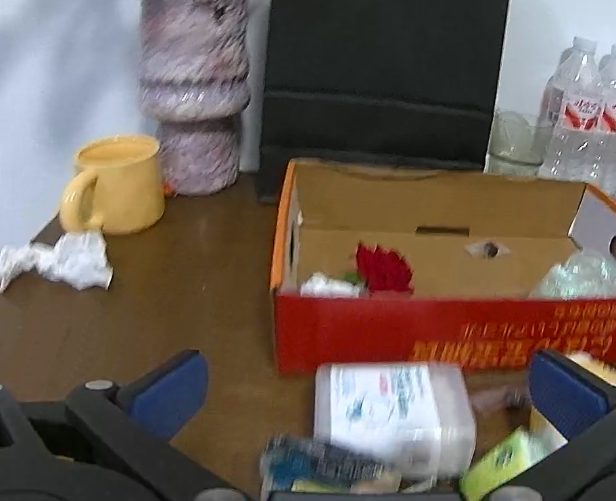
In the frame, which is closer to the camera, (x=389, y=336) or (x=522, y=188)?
(x=389, y=336)

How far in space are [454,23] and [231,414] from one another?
0.434 m

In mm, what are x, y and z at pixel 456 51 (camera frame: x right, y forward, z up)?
(154, 492, 213)

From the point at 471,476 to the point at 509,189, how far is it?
0.349 m

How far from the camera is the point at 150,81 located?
20.61 inches

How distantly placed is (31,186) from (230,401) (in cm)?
60.6

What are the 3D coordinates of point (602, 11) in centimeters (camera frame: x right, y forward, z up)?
(39.4, 54.8, 32.9)

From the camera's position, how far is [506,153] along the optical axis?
1.943ft

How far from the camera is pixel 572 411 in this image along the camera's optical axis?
0.346 feet

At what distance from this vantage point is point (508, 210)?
516 millimetres

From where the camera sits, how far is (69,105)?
2.173 feet

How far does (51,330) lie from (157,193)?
20.5 cm

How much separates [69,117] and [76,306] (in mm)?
398

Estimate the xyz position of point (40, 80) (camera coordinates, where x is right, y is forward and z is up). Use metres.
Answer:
(-0.405, 0.645, 0.244)

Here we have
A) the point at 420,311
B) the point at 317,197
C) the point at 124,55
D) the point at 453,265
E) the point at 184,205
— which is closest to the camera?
the point at 420,311

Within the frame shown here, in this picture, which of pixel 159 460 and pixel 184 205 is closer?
pixel 159 460

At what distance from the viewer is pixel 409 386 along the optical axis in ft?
0.889

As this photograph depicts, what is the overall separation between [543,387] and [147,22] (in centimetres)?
53.0

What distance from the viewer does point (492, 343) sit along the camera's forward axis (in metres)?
0.317

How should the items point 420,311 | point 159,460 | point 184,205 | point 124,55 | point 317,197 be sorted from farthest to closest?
1. point 124,55
2. point 184,205
3. point 317,197
4. point 420,311
5. point 159,460

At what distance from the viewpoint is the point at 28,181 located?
0.724 m

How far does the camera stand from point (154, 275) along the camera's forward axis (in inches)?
17.40

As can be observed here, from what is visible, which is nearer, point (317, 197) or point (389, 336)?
point (389, 336)
